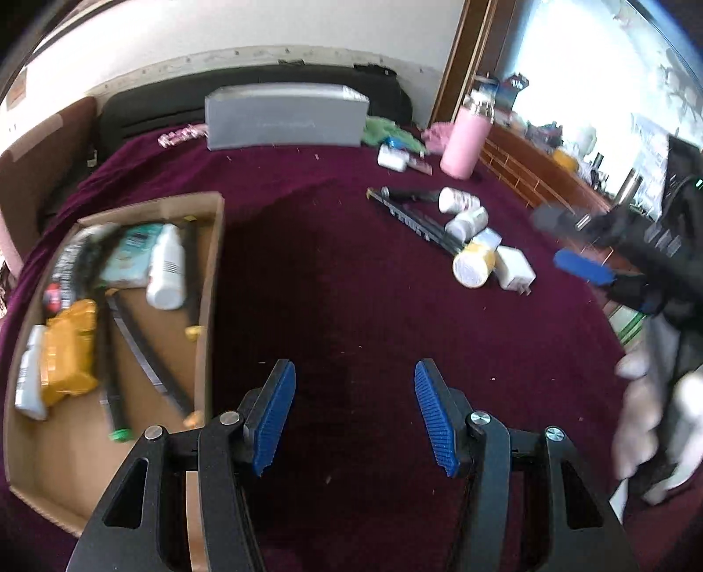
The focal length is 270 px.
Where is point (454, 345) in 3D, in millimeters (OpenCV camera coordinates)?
(85, 39, 212)

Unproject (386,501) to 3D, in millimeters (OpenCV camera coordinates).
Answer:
(21, 124, 129)

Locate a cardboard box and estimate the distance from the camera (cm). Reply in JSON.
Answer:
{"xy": [211, 273], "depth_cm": 17.2}

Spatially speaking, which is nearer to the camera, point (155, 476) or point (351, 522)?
point (155, 476)

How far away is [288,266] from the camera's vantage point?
0.234 m

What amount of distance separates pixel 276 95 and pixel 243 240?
0.911 ft

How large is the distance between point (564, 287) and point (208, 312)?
1.408 feet

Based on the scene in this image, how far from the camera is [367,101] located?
0.375 metres

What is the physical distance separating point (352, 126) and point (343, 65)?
1.259 meters

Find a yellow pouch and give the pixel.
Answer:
(70, 348)

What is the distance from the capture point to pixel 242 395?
15.6 cm

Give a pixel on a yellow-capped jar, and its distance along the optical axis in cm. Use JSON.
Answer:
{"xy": [472, 266], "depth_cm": 24.1}

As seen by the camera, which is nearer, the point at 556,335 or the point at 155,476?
the point at 155,476

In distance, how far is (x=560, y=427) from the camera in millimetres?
172

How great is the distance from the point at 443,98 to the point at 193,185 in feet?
5.185

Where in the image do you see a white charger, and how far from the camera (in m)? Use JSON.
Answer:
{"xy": [514, 273], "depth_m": 0.259}

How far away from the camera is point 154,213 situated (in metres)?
0.213

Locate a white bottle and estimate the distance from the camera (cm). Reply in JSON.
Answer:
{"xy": [166, 264], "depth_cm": 17.2}

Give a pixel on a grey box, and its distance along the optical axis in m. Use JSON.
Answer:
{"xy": [286, 117], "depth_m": 0.364}

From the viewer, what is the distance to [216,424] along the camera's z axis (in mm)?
69

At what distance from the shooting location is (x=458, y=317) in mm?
232

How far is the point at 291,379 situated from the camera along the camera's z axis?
0.356ft

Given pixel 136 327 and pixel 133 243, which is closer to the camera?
pixel 136 327
